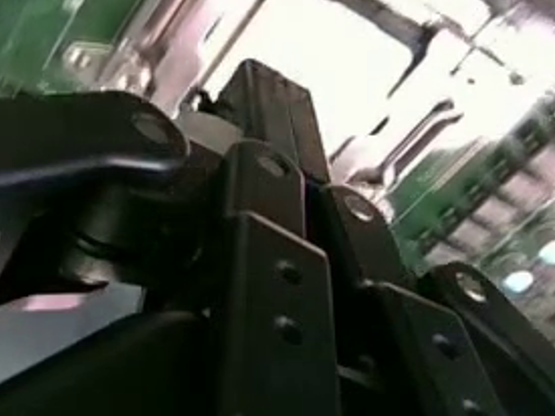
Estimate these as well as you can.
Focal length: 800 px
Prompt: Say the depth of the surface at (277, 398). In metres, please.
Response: Approx. 0.073 metres.

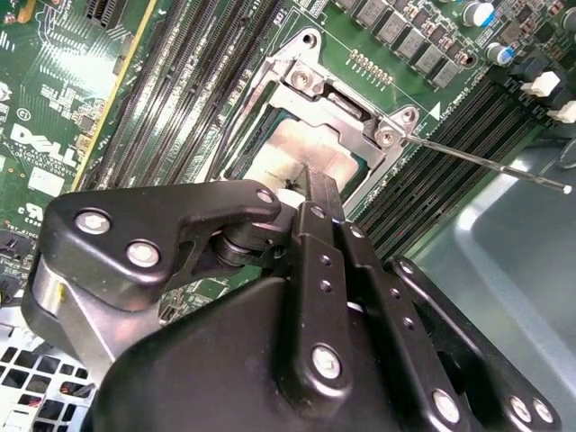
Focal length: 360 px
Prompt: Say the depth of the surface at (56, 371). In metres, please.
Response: Approx. 0.232 metres.

